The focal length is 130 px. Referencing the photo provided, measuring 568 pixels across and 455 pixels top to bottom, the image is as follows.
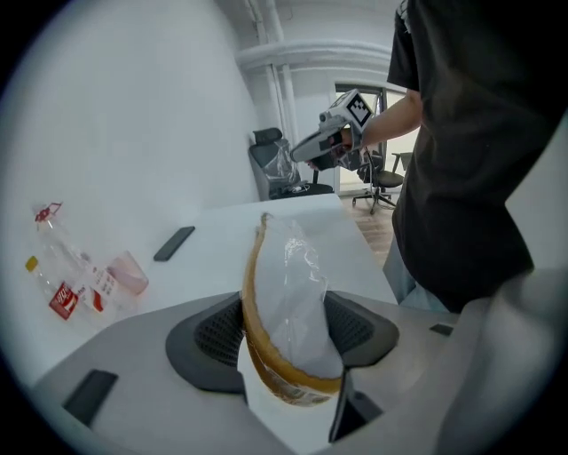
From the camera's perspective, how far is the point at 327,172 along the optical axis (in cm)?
204.1

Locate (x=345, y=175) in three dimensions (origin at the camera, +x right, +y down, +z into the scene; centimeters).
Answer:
(112.7, -96.8, 226.5)

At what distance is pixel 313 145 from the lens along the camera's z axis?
22.4 centimetres

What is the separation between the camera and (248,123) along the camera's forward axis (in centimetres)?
130.1

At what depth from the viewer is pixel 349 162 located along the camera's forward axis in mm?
262

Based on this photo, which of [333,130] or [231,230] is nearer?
[333,130]

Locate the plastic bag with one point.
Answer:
[298, 284]

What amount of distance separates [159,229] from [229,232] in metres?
0.252

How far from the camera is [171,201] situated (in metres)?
0.408

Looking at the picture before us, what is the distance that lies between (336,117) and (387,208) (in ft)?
6.961

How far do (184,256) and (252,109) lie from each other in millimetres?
2009

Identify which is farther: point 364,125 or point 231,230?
point 231,230

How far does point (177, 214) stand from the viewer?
437 millimetres

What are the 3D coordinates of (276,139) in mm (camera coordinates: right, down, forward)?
(-97, -1043, 1407)

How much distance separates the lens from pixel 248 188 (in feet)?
4.075

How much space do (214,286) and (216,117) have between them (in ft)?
3.294

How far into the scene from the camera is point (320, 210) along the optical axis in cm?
41.5

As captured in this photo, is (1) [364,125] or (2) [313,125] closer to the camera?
(1) [364,125]
